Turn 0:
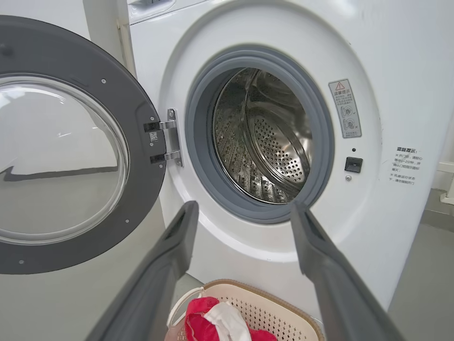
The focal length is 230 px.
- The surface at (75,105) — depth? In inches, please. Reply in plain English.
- Close to 16.5 inches.
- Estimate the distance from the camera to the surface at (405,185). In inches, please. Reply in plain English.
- About 11.5 inches from the camera.
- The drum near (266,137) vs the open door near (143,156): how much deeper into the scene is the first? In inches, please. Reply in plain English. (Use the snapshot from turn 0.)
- Close to 10.2 inches.
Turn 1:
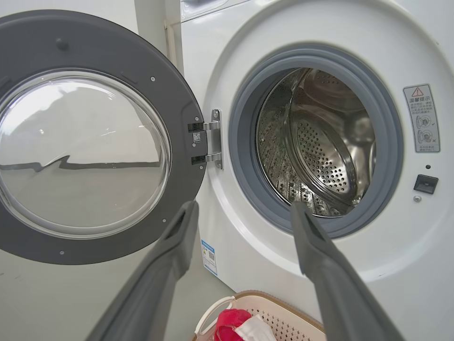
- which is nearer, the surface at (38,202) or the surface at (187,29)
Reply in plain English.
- The surface at (38,202), I think.
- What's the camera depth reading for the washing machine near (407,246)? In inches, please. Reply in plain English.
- About 12.4 inches from the camera.
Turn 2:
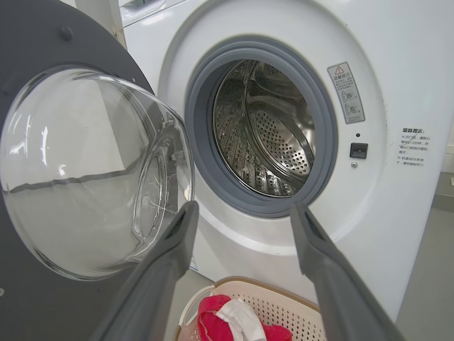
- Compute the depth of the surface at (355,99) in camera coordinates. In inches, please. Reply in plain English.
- Looks like 12.2 inches.
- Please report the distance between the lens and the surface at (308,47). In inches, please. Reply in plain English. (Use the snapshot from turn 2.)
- I'd estimate 12.6 inches.
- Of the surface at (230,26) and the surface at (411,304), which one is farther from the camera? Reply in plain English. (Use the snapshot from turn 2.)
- The surface at (411,304), it's more distant.
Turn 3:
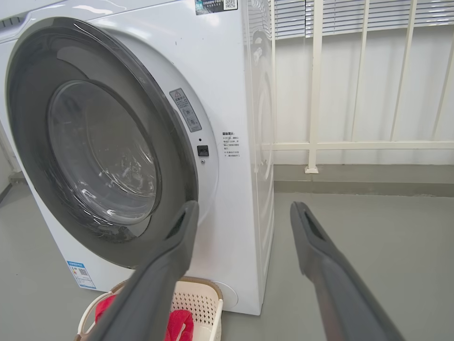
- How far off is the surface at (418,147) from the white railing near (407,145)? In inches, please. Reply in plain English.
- Around 2.2 inches.
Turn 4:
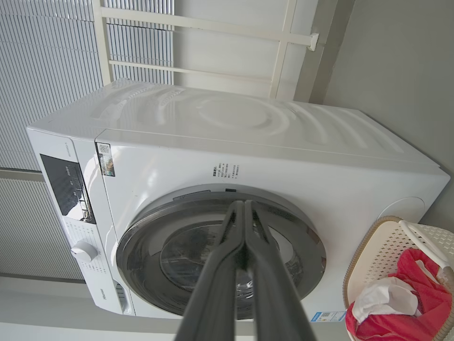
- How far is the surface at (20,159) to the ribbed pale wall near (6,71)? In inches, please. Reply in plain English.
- approx 22.6 inches
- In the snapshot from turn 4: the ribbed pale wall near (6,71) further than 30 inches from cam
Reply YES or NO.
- YES
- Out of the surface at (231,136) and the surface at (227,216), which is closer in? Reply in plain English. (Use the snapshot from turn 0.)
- The surface at (227,216) is in front.
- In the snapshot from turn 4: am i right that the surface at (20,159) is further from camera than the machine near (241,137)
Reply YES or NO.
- YES
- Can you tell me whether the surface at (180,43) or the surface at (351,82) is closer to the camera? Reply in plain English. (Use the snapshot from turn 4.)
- Going with the surface at (351,82).
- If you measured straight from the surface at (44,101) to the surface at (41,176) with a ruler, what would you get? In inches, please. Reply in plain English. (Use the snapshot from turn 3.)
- roughly 7.4 inches
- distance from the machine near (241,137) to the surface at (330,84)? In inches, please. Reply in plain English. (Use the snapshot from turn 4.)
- That's roughly 33.1 inches.
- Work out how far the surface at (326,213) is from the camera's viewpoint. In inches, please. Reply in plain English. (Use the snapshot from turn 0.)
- About 15.5 inches.
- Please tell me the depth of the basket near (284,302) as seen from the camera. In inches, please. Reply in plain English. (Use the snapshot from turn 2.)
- Close to 19.5 inches.
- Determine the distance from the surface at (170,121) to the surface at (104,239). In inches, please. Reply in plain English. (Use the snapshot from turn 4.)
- Approximately 12.4 inches.
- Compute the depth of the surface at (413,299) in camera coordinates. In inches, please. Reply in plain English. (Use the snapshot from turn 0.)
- Somewhere near 24.4 inches.
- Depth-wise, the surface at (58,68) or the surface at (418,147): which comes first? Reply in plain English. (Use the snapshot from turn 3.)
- The surface at (58,68) is closer.
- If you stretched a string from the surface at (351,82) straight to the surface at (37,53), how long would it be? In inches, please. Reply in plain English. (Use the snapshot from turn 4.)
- They're about 59.7 inches apart.
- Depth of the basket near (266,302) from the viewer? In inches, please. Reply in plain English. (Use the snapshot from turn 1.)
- Maybe 20.2 inches.
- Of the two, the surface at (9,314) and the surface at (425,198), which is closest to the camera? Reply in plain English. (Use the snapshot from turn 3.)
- It looks like the surface at (9,314) is nearer.
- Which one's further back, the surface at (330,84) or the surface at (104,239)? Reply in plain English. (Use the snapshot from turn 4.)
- The surface at (330,84), by depth.
